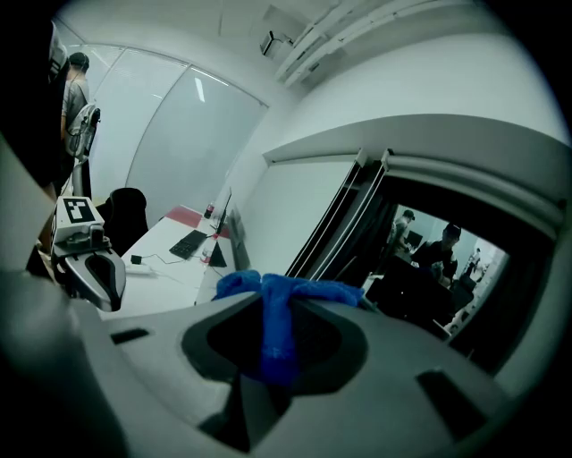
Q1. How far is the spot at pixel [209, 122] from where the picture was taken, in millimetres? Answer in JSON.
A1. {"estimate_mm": 1239}

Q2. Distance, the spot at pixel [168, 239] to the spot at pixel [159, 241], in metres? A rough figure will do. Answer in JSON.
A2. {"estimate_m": 0.08}

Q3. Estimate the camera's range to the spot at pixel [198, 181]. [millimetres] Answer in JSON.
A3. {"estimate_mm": 1441}

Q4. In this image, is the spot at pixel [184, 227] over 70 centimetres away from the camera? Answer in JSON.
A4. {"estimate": true}

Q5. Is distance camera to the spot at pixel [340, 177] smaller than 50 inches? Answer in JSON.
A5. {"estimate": true}

